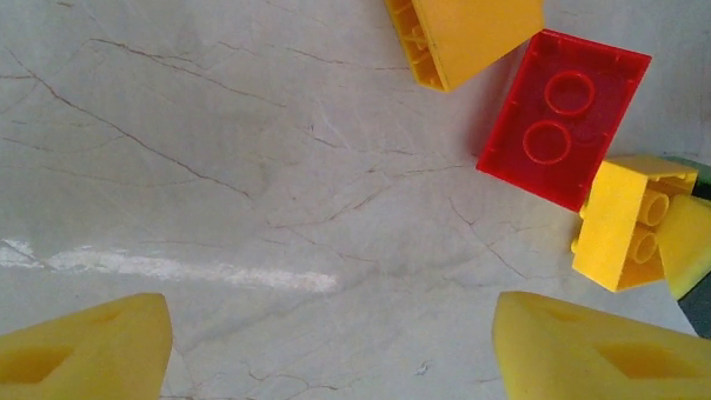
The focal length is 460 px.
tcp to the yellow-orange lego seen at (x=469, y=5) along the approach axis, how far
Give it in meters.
0.057

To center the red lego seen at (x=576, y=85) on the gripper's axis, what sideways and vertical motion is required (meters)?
right by 0.073; up by 0.028

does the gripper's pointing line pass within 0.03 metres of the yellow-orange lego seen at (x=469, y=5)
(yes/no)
no

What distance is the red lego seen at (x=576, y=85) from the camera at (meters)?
0.136

